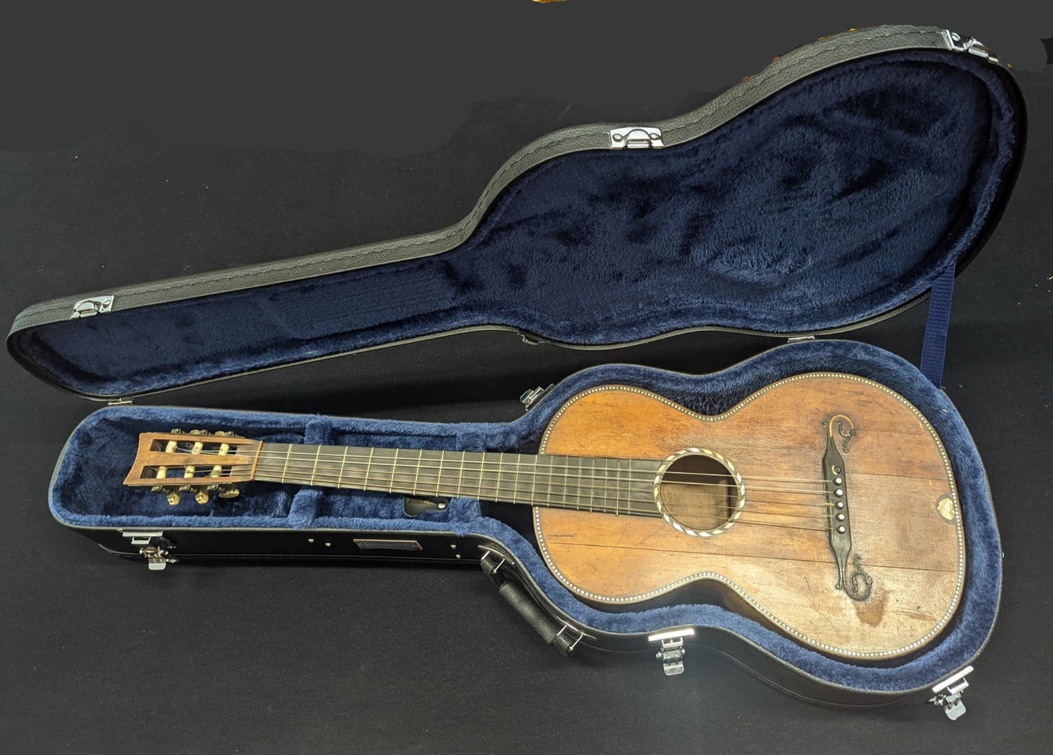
### who is bigger, the guitar bridge near column 841, row 509 or the guitar near column 687, row 499?
The guitar.

